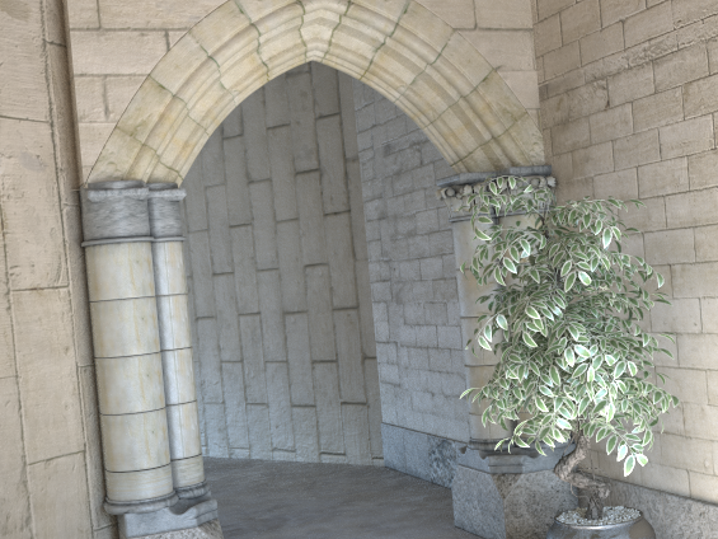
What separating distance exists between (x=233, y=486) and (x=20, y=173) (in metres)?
3.50

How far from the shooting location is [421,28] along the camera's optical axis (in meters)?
5.12

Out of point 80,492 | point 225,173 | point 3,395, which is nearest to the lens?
point 3,395

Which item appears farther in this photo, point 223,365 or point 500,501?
point 223,365

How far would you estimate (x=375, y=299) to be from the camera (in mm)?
7605

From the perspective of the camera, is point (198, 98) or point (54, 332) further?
point (198, 98)

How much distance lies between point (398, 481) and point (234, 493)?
3.43 feet

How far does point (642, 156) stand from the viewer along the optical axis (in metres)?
4.55

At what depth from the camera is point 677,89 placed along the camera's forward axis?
4.30 metres

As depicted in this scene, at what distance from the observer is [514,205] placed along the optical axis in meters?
4.42

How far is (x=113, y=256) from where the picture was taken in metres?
4.57

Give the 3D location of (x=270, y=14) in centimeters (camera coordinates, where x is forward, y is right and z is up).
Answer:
(488, -38, 110)

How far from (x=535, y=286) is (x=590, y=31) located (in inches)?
50.9

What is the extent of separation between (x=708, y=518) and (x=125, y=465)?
2.31 meters

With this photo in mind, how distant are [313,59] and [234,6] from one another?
0.50m

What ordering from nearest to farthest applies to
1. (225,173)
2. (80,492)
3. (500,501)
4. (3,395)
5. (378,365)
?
(3,395) < (80,492) < (500,501) < (378,365) < (225,173)

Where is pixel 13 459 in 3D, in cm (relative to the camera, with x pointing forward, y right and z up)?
(432, -132, -73)

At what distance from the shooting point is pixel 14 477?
4313 mm

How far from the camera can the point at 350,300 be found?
7.81 metres

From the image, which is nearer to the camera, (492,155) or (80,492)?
(80,492)

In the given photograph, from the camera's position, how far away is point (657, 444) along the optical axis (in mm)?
4612

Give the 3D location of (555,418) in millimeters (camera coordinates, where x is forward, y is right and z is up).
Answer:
(3870, 681, -516)

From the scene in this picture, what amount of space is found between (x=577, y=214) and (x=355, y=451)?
418 cm
